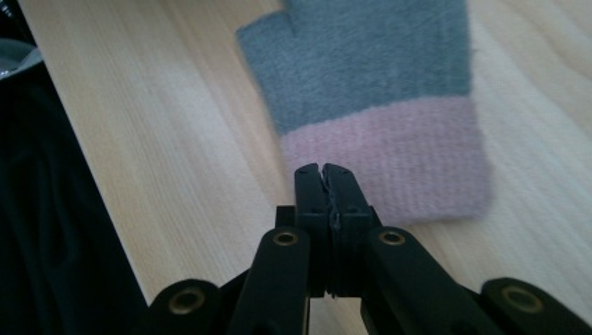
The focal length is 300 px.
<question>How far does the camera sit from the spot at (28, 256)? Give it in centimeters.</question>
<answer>17.3</answer>
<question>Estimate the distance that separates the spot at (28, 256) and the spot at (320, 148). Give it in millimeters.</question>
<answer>180</answer>
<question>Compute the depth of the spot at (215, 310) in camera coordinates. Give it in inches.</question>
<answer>2.0</answer>
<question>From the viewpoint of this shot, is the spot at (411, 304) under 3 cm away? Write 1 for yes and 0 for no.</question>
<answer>0</answer>
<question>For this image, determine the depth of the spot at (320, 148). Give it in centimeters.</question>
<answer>13.0</answer>
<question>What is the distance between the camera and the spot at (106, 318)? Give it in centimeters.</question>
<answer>15.9</answer>
